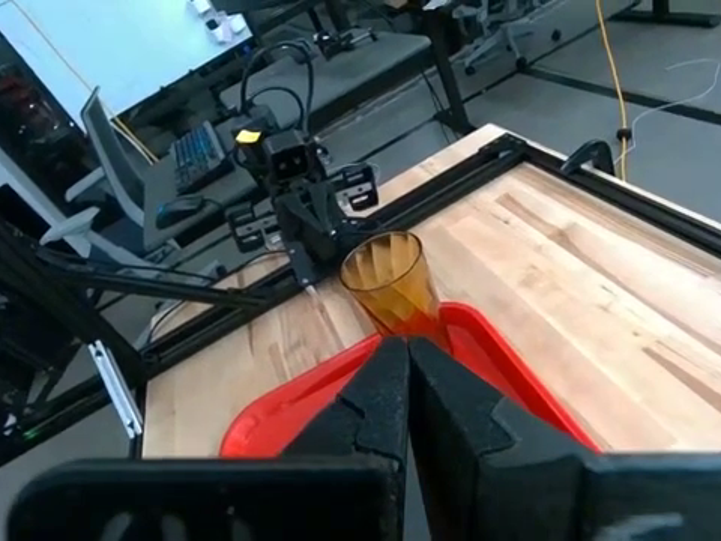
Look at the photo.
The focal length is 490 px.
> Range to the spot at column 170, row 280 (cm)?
Approximately 80.5 cm.
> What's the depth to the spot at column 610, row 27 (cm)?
Approximately 340.7 cm.
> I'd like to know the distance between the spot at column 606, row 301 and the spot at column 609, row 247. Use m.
The distance is about 0.093 m.
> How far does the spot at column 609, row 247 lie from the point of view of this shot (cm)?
I'd say 60.8 cm.
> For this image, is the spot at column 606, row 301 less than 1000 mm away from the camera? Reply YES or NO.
YES
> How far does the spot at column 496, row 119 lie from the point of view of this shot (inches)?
It's roughly 121.4 in from the lens.
